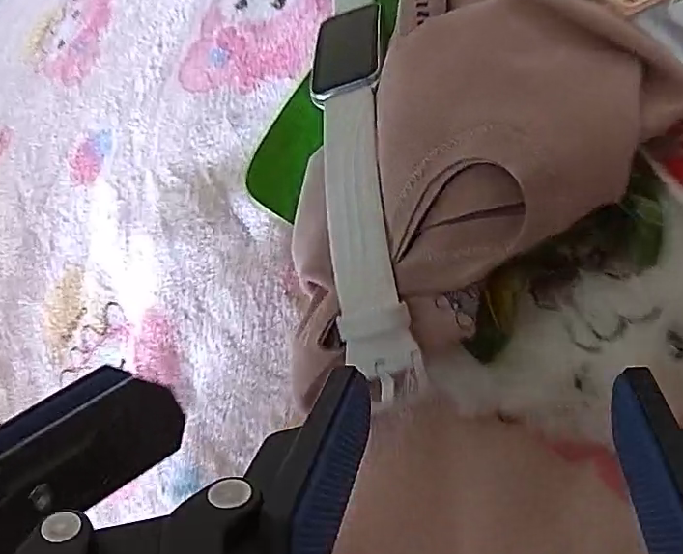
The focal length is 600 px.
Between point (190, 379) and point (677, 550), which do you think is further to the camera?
point (190, 379)

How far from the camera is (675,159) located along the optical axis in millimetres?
129

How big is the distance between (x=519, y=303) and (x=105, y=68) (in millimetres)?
258

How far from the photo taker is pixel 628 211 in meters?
0.131

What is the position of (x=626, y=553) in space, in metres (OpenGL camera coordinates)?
(0.072, -0.078, -0.136)

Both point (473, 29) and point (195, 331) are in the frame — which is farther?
point (195, 331)

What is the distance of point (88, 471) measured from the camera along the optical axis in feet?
0.364

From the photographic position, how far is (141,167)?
25.6 cm

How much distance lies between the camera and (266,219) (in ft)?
0.728

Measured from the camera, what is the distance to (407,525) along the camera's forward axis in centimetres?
17.1

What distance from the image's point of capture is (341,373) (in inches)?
4.67

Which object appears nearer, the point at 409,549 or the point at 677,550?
the point at 677,550

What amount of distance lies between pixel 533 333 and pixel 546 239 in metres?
0.023

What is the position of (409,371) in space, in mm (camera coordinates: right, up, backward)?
(16, -24, -148)

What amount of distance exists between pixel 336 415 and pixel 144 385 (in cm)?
4.6

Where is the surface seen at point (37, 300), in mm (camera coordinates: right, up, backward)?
(-157, -15, -275)

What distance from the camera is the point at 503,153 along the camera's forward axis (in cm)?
13.0

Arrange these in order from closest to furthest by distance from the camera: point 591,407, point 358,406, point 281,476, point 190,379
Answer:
1. point 281,476
2. point 358,406
3. point 591,407
4. point 190,379

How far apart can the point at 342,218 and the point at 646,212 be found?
0.078 metres

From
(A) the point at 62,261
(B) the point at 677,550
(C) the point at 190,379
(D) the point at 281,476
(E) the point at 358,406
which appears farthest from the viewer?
(A) the point at 62,261

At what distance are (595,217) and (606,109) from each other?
27 millimetres

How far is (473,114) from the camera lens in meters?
0.135

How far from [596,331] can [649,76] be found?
0.064 metres
